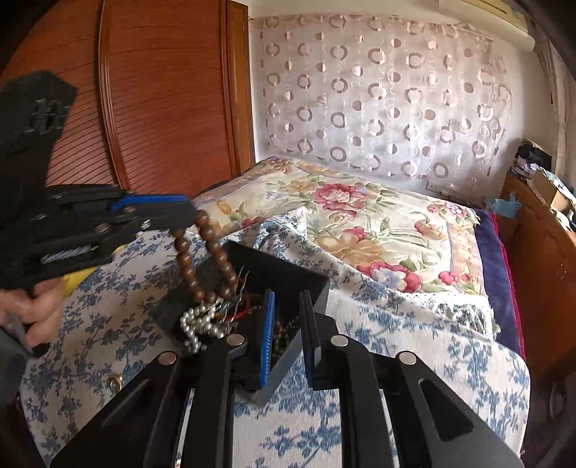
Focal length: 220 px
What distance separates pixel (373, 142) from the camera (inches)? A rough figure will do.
66 in

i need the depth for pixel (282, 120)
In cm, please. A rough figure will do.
193 cm

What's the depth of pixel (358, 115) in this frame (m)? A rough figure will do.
1.59 m

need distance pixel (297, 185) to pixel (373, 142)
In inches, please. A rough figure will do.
40 in

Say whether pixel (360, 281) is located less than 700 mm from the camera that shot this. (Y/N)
Y

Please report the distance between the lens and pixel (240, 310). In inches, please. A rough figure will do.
9 in

